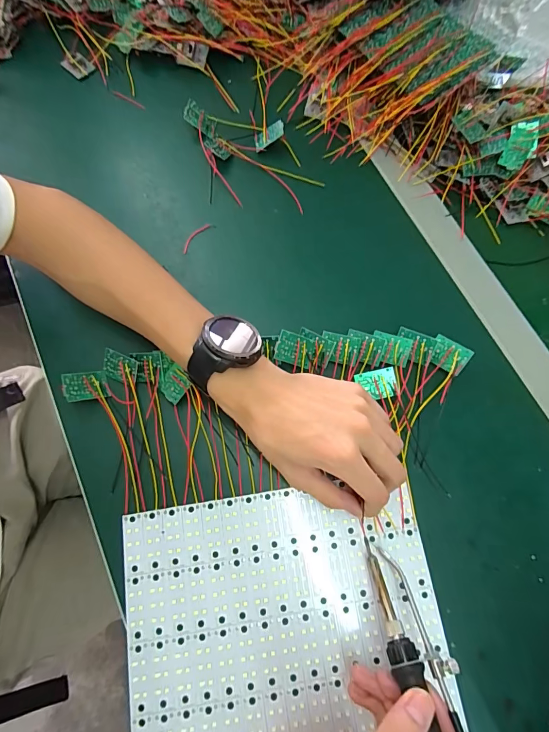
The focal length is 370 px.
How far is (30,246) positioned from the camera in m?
0.30

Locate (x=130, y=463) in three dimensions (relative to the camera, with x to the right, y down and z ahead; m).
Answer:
(-0.122, 0.083, 0.320)

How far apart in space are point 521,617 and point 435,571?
7.1 cm

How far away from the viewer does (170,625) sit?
0.939ft

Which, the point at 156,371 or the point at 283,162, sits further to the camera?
the point at 283,162

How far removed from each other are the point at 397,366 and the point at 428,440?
0.07 m

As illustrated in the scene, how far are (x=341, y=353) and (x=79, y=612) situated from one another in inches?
16.11

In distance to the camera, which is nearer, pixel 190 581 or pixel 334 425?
pixel 334 425

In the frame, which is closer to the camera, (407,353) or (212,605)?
(212,605)

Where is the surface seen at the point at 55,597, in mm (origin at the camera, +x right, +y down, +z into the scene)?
(-243, 256, 416)

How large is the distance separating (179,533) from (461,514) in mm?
235

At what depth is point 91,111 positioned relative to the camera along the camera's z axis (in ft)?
1.44

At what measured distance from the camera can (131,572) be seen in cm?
29.6

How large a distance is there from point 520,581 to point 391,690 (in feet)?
0.45

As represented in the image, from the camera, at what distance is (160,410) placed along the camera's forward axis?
1.091 feet

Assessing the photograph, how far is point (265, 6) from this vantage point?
0.47m

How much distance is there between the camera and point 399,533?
31.0cm

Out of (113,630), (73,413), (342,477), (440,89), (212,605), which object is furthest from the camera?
(113,630)

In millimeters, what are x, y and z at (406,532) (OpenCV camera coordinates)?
(109, 138, 311)

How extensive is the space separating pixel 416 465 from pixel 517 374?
137 millimetres

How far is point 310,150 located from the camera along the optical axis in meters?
0.42

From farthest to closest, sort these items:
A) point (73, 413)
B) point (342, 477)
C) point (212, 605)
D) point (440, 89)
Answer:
1. point (440, 89)
2. point (73, 413)
3. point (212, 605)
4. point (342, 477)

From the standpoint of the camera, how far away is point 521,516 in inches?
12.43
